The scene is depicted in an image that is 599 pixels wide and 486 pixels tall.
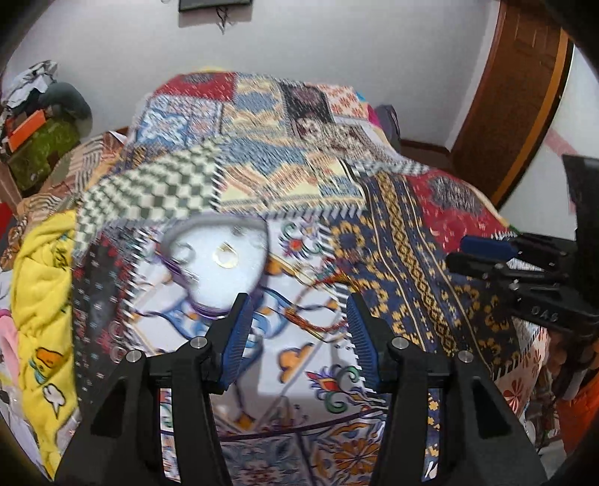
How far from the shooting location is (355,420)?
0.118 metres

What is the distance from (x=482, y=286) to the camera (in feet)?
0.633

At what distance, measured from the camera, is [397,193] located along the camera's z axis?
0.950 ft

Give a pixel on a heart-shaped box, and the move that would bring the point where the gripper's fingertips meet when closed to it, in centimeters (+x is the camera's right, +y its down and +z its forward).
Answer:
(258, 250), offset (-3.4, -2.7, 5.8)

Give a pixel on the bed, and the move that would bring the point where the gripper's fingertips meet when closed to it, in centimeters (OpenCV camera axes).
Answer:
(404, 239), offset (13.2, -3.6, 13.9)

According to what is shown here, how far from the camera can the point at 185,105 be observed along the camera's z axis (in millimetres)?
471

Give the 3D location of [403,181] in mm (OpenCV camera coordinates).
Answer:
(149, -87, 303)

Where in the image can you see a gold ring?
(225, 258)

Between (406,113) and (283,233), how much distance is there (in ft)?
6.068

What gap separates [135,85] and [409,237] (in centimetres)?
160.4

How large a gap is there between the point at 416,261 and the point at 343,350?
14.9 cm

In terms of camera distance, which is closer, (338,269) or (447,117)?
(338,269)

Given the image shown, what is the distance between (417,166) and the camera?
439 mm

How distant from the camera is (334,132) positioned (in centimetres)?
57.1

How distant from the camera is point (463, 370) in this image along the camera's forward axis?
54 millimetres

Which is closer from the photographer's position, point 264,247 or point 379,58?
point 264,247

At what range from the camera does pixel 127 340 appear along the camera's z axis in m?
0.146

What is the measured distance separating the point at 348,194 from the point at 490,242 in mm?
167

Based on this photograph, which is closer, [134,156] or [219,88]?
[134,156]

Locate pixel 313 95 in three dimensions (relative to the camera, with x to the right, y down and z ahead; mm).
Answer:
(43, -461, 622)
